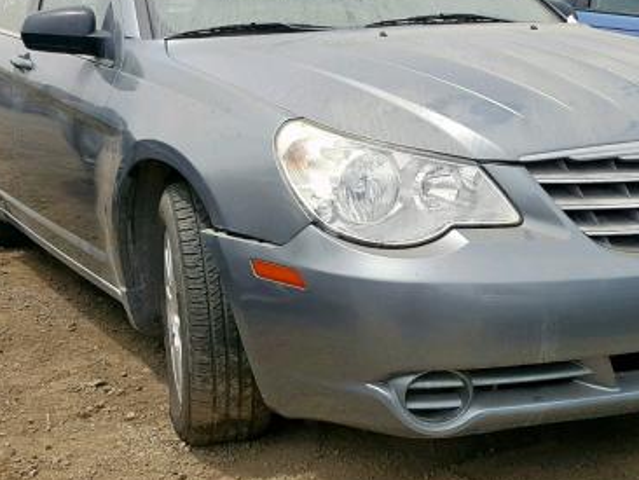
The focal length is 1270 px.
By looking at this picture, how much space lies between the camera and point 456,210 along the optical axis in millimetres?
2907

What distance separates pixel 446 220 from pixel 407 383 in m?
0.38

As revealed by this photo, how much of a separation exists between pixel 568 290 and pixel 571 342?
0.41 ft

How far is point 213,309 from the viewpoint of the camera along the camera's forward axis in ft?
10.8

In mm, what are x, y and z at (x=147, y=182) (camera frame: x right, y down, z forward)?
(-500, -168, 3726)

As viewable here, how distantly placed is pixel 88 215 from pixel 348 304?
1543 mm

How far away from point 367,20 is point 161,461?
153 centimetres

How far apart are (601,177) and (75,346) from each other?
7.48 feet

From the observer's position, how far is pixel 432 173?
116 inches

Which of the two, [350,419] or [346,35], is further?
[346,35]

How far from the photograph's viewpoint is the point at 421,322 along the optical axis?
2813mm

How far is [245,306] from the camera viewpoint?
3098 millimetres

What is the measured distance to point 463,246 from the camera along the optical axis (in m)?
2.85

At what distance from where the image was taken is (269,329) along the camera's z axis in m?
3.05

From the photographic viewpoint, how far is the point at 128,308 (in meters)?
3.93

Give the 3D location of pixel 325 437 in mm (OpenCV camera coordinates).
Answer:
(18, 550, 3578)

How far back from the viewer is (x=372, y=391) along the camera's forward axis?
9.64 feet

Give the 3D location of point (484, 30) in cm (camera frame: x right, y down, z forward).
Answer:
(53, -67, 404)

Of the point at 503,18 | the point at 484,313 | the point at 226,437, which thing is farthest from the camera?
the point at 503,18

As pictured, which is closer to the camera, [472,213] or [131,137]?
[472,213]

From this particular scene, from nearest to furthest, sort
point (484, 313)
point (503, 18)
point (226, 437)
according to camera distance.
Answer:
point (484, 313)
point (226, 437)
point (503, 18)

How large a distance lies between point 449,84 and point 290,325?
75 centimetres
